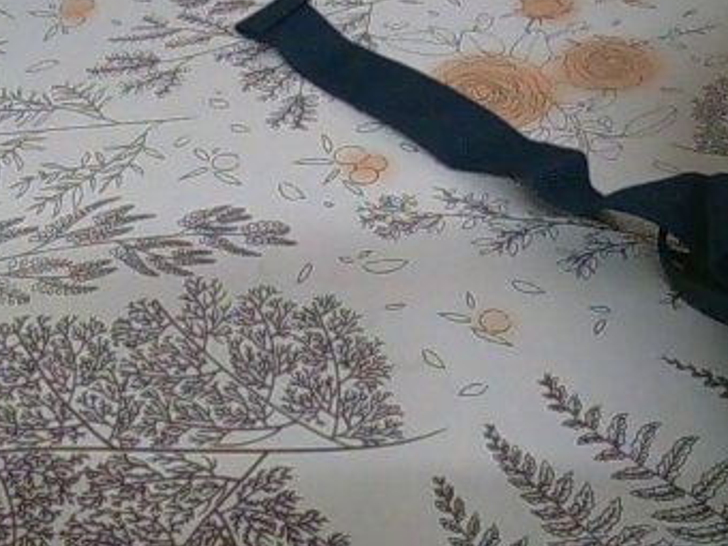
**Question:** What's the z-distance of the flat navy strap located at 420,101 from the camera?
1. 57.4 centimetres 2. 26.4 centimetres
**Answer:** 2

**Question:** Which has more distance from the camera: point 538,217 or point 258,433?
1. point 258,433 2. point 538,217
**Answer:** 2

**Question:** How far off is point 484,339 from whoever took this picture?
1. 12.2 centimetres 2. 20.5 centimetres 3. 34.3 centimetres
**Answer:** 2

**Question:** Depth ordering question: point 422,20 in front of point 155,315 relative to the camera?
1. No 2. Yes
**Answer:** 1

